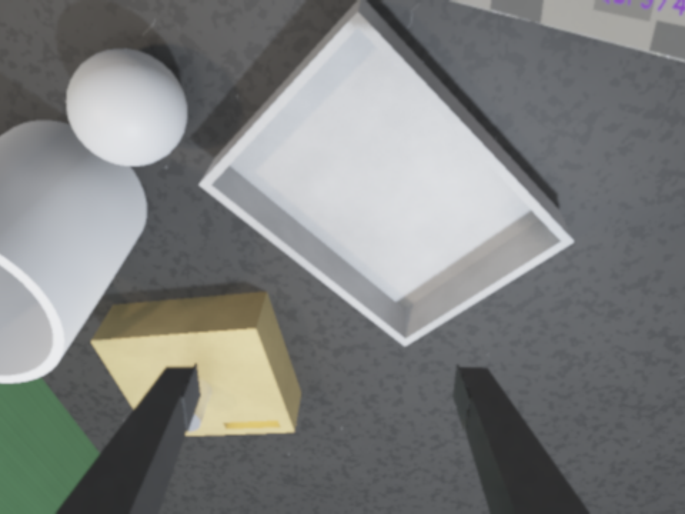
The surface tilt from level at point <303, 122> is 0°.
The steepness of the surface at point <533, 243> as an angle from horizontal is 90°.
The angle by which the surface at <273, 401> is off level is 1°.
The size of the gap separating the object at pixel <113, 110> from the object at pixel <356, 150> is 0.020 m.
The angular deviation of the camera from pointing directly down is 37°.
